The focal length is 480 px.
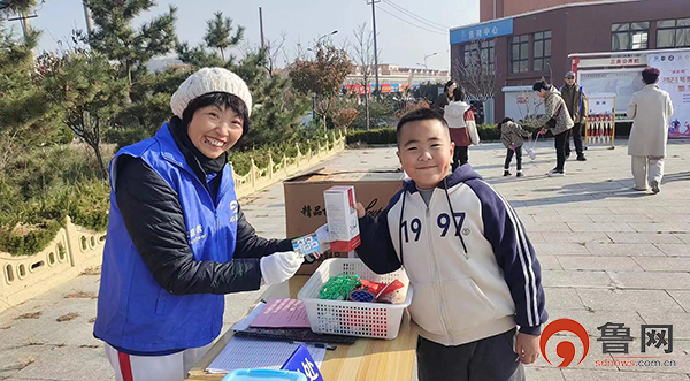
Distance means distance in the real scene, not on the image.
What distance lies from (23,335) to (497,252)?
11.0ft

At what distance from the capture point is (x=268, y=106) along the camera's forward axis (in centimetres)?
1359

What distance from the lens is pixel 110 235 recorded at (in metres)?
1.48

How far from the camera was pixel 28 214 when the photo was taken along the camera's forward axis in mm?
4586

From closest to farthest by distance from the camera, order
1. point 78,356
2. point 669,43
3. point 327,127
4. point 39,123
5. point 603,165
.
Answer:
1. point 78,356
2. point 39,123
3. point 603,165
4. point 327,127
5. point 669,43

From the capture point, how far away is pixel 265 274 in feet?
4.73

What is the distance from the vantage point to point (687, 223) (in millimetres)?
5152

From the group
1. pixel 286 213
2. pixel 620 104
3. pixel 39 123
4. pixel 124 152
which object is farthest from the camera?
pixel 620 104

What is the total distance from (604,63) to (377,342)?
48.7ft

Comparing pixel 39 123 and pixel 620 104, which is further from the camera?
pixel 620 104

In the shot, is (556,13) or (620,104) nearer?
(620,104)

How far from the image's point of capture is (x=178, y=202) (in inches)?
56.0

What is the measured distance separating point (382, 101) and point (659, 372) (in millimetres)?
26513

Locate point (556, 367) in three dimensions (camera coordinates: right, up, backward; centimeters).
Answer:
(115, -96, -261)

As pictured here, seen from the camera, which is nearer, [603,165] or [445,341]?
[445,341]

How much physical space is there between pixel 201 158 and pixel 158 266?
14.4 inches

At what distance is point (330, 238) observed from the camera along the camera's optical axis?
5.38ft

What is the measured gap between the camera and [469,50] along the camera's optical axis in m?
31.7

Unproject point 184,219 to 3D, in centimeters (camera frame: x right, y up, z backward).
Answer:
(-48, -9, -144)

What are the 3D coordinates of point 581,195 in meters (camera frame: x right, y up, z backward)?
(3.40, -0.07, -6.93)

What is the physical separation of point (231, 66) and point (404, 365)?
1247 centimetres

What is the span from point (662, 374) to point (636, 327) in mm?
526

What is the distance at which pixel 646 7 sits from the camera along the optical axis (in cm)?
2462
